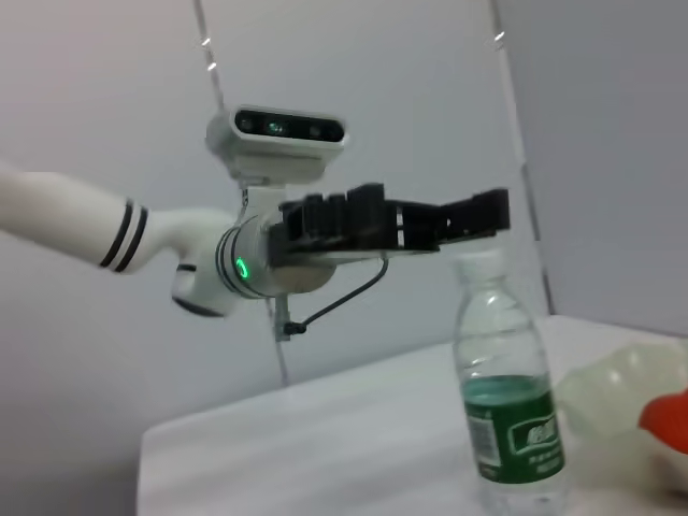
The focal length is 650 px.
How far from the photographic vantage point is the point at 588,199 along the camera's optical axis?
844 millimetres

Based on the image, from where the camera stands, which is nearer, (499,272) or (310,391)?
(499,272)

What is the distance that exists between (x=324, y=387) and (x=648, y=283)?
41.2 cm

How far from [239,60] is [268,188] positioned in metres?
0.454

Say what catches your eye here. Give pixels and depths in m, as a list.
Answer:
- bottle [505,399]: 0.417 m

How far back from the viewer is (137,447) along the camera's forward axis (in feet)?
2.719

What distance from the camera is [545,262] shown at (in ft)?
3.165

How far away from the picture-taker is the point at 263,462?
61.6 centimetres

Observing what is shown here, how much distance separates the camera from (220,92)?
0.856m

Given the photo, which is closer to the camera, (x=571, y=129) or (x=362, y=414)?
(x=362, y=414)

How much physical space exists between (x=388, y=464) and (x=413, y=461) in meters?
0.022

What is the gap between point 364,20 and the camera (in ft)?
2.944

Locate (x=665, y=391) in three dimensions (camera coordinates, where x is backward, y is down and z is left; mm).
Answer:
(-528, 106, -252)

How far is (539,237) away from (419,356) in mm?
259

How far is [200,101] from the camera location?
2.782 ft

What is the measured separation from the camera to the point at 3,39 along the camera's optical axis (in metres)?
0.785

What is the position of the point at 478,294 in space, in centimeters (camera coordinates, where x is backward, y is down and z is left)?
(-42.9, 2.3, -8.4)

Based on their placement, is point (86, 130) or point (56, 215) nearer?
point (56, 215)
